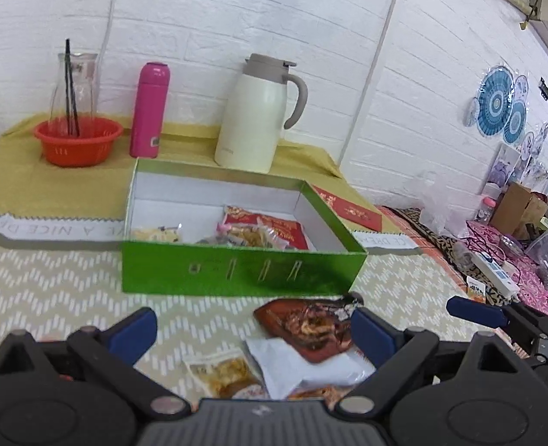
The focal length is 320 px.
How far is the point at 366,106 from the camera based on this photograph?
0.832m

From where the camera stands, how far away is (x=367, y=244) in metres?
0.553

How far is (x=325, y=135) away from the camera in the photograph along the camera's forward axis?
2.782ft

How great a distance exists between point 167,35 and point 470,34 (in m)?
0.961

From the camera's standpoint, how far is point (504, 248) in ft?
3.376

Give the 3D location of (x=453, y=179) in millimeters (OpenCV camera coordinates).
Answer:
(718, -176, 1145)

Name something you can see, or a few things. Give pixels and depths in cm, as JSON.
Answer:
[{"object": "part-filled green box", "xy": [241, 269], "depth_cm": 32.5}]

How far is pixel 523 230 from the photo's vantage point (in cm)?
119.2

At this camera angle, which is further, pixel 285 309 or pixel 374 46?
pixel 374 46

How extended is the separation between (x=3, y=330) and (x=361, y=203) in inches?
28.01

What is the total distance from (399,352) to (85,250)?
359mm

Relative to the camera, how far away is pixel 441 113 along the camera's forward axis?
0.943 m

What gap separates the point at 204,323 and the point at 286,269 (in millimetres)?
105

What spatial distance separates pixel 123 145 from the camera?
63.0 centimetres

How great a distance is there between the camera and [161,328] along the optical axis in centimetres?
27.8

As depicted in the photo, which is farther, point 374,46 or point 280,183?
point 374,46

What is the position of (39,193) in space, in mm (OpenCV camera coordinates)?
(-356, -48, 394)

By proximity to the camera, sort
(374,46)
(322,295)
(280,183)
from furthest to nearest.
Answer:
(374,46)
(280,183)
(322,295)
